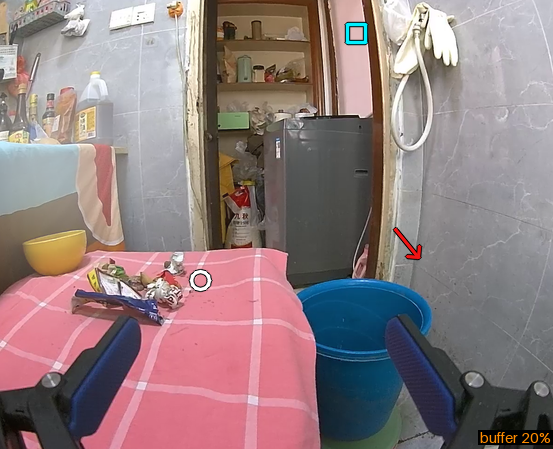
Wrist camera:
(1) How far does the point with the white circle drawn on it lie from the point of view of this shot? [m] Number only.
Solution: 0.43
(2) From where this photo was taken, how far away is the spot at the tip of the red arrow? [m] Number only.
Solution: 1.01
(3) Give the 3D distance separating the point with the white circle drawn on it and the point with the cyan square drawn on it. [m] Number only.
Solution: 1.69
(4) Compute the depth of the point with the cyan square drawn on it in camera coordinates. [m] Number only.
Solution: 1.39
